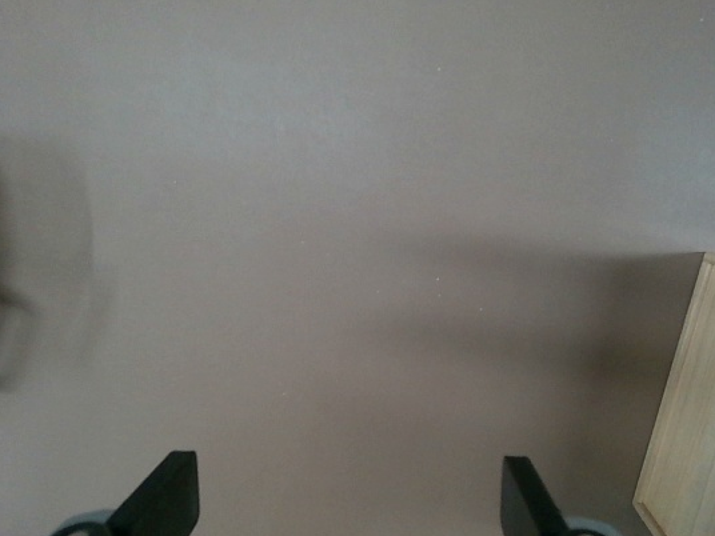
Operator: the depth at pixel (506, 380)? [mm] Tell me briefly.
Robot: The range from the camera to pixel (506, 380) is 655 mm.
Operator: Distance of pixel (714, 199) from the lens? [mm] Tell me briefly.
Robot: The depth of pixel (714, 199) is 590 mm.
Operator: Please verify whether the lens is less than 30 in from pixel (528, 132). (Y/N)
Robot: Y.
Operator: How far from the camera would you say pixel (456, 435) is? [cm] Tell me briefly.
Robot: In camera coordinates, pixel (456, 435) has a depth of 67.5 cm.
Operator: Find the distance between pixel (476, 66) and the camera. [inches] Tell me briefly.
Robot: The range from the camera to pixel (476, 66) is 23.5 in.
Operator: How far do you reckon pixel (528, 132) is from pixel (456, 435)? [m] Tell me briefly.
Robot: The estimated distance from pixel (456, 435) to pixel (528, 132) is 0.395 m.
